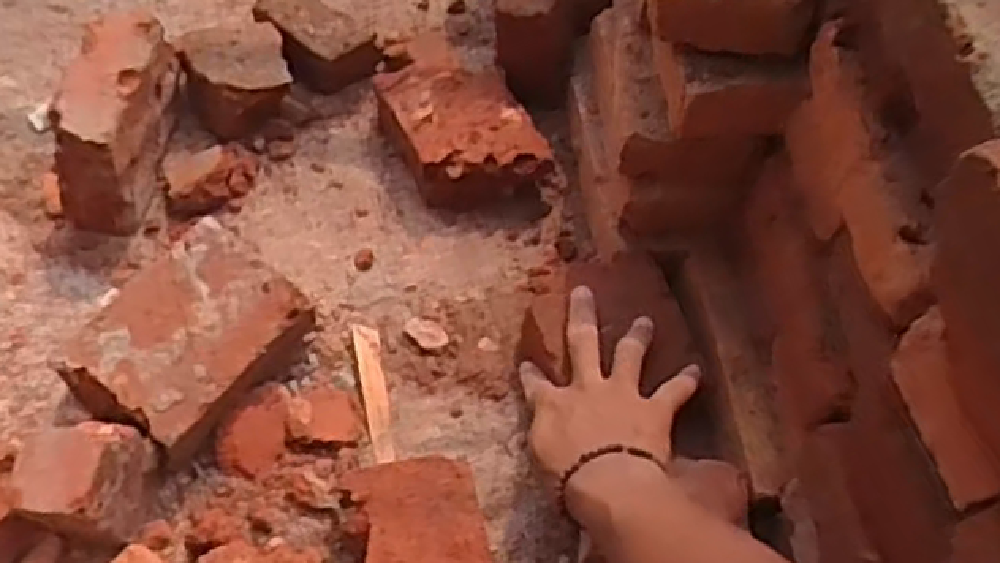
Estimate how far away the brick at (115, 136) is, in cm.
77.7
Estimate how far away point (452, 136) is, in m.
0.812
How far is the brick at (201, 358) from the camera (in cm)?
67.4
